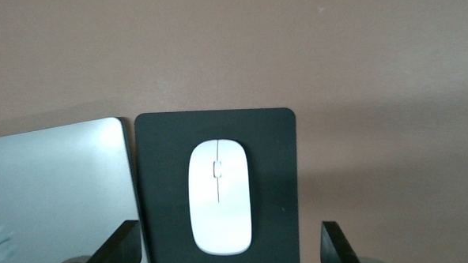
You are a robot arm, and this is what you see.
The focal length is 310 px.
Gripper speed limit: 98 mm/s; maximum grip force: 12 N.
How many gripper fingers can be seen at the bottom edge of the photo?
Two fingers
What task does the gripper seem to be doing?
It seems to be reaching for the things on a desk, perhaps to move one of them.
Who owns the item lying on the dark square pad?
Can't tell from the photo
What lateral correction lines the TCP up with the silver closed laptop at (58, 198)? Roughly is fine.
7 inches left
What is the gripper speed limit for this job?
98 mm/s
